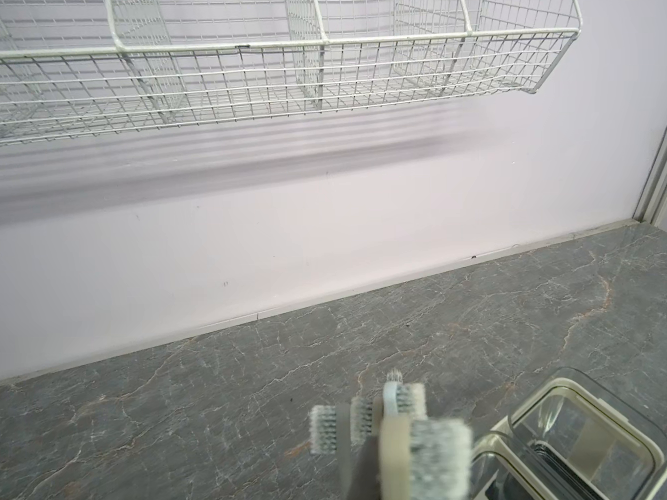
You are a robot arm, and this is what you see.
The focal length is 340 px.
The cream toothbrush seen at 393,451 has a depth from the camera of 7cm.
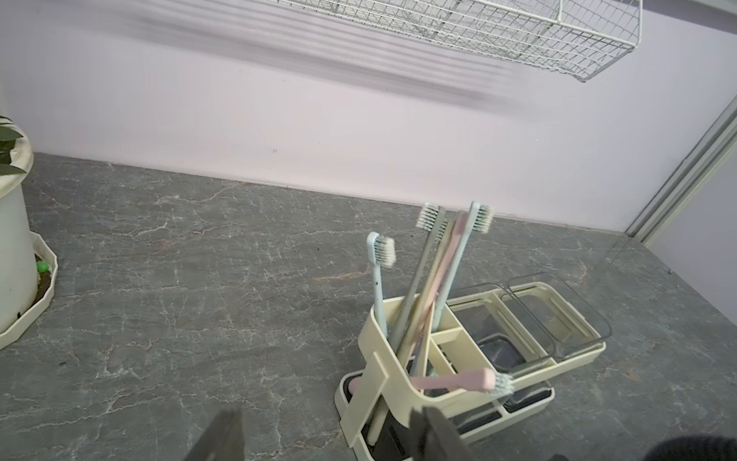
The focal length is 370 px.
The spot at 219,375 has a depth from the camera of 32cm.
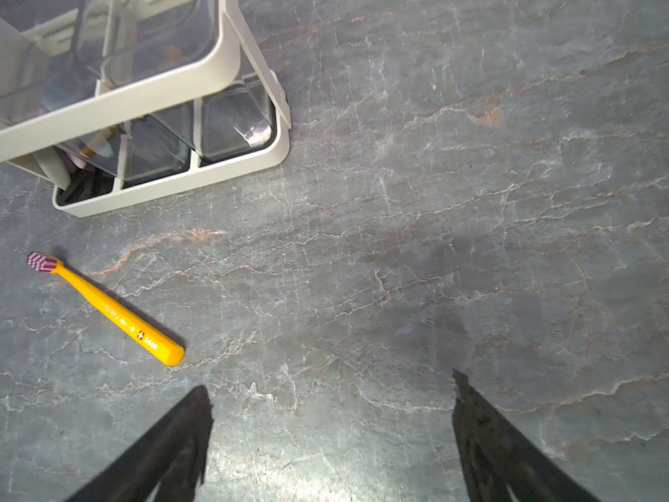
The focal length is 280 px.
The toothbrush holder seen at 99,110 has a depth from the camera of 16cm.
